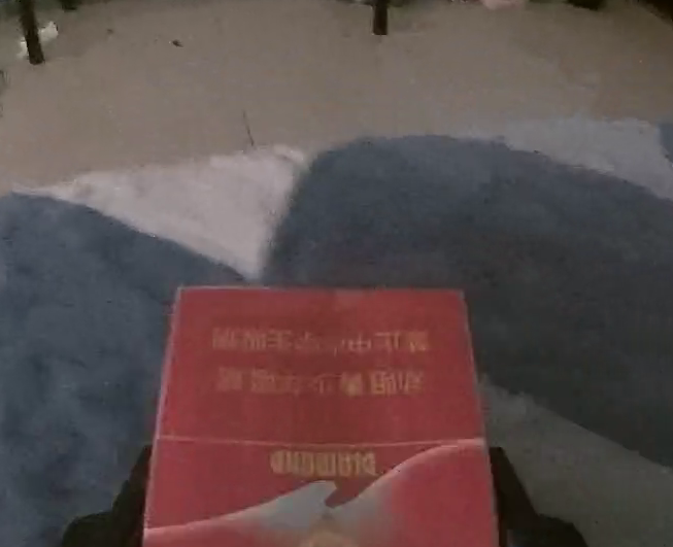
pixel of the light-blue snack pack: light-blue snack pack not visible
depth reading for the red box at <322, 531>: 3.6 inches
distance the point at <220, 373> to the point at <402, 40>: 63.0 inches
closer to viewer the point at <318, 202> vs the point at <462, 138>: the point at <318, 202>
